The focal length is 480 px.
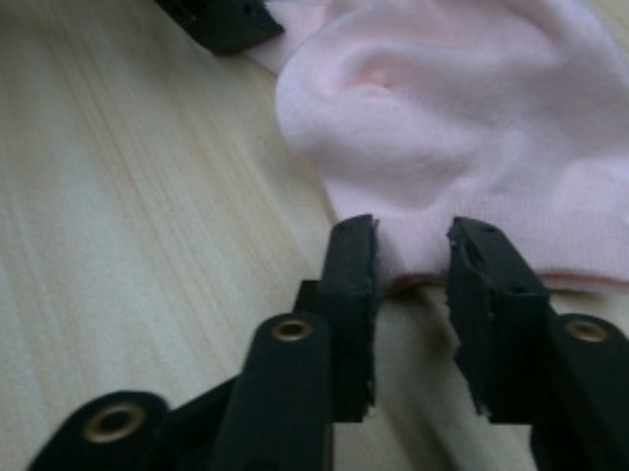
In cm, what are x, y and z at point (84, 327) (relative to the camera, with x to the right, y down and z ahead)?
(-5.4, 2.2, 12.0)

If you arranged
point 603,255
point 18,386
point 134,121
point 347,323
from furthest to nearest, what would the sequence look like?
1. point 134,121
2. point 18,386
3. point 603,255
4. point 347,323

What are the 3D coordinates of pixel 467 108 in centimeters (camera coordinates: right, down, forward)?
(3.8, -3.1, 11.4)

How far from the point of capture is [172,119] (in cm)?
14.0

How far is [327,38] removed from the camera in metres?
0.125

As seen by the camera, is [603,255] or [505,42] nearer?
[603,255]

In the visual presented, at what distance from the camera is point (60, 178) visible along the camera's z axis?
0.137 m

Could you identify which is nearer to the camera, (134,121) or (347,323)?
(347,323)

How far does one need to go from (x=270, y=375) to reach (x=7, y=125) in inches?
5.05

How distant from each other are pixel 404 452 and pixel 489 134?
75mm

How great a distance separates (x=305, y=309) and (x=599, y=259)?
6.1 cm

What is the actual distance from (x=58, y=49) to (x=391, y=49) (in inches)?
4.13

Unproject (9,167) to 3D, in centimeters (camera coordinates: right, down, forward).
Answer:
(-8.3, -1.9, 14.0)

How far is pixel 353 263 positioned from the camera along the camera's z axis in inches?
3.07

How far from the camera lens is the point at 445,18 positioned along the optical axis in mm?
131

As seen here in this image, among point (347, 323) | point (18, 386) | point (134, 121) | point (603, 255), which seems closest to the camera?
point (347, 323)

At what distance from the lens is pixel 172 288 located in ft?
0.398

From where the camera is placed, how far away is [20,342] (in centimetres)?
12.0

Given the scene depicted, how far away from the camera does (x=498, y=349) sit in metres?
0.069

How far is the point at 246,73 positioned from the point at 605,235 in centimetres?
10.7

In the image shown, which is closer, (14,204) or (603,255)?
(603,255)

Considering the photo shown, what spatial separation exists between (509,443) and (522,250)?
0.042 m

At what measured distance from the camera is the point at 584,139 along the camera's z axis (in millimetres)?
107
